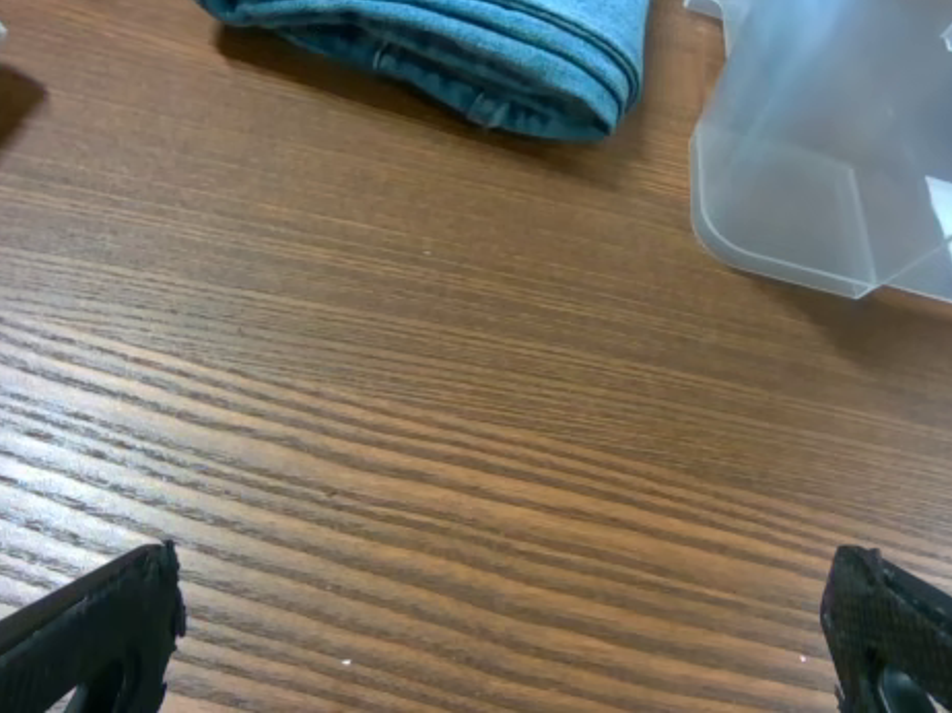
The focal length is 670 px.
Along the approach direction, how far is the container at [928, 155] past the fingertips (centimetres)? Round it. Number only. 14
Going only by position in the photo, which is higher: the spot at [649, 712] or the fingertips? the fingertips
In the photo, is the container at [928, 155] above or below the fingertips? above
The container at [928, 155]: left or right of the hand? right
